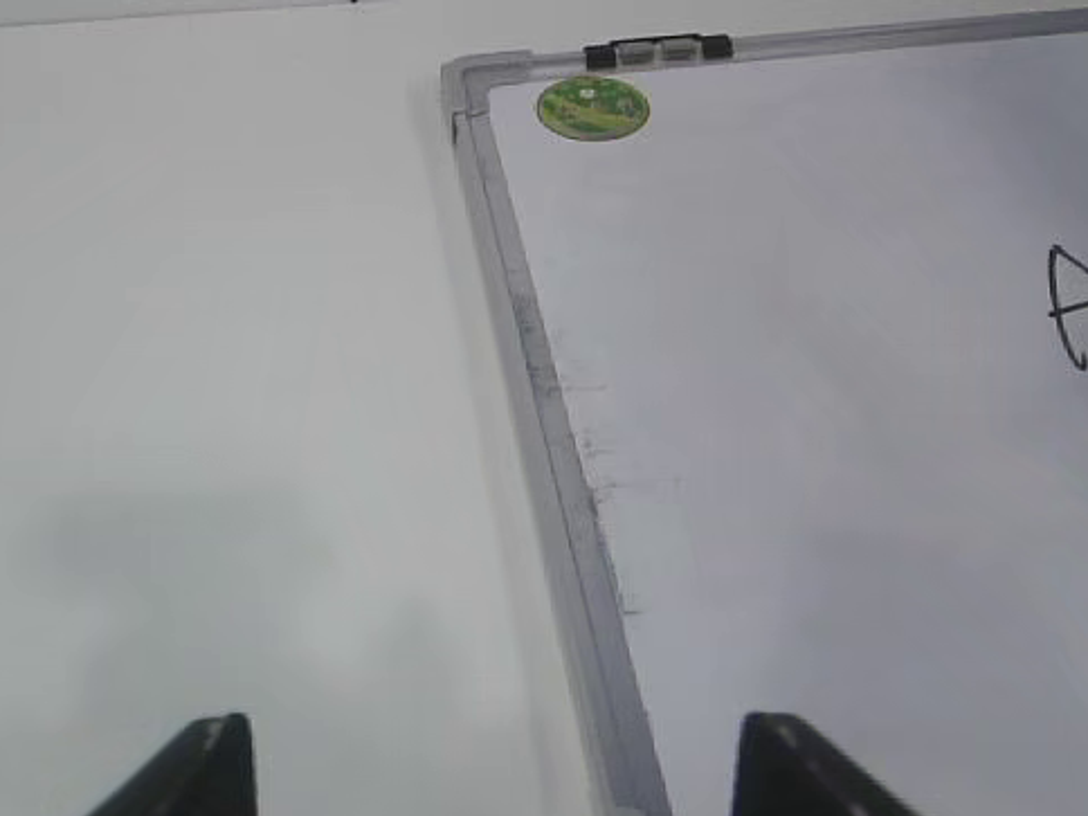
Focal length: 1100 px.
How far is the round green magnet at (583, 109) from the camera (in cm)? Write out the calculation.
Actual span ≈ 5.3 cm
Edge pixels: (538, 109), (648, 109)
Span in the image = 648 − 538 = 110 px
Depth = focal length × actual span / span in the image = 1100 × 5.3 / 110 = 53.0 cm
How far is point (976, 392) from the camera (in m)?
0.418
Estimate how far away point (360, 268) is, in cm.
48.2
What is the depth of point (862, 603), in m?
0.362
